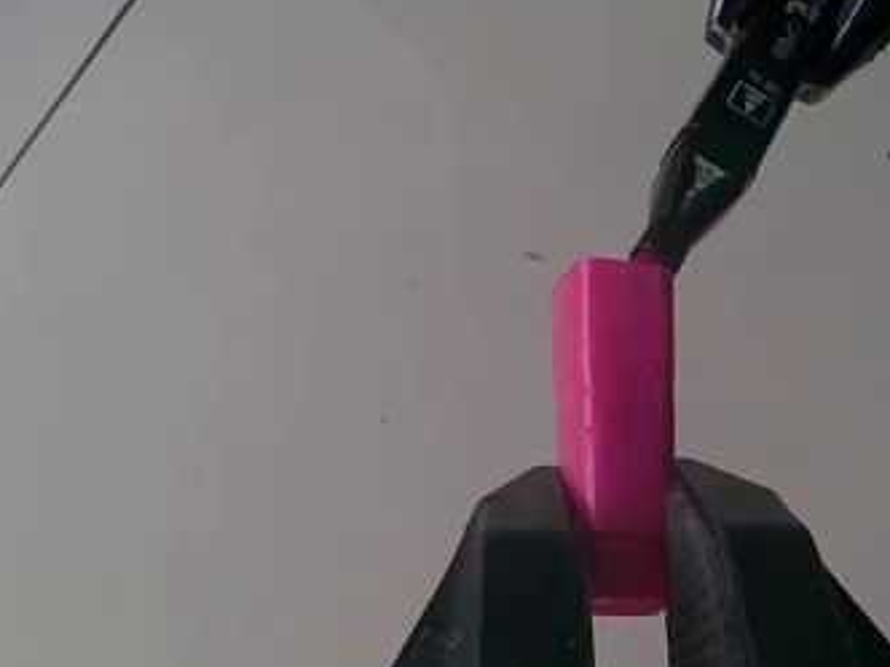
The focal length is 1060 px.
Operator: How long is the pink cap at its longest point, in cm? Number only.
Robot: 3.4
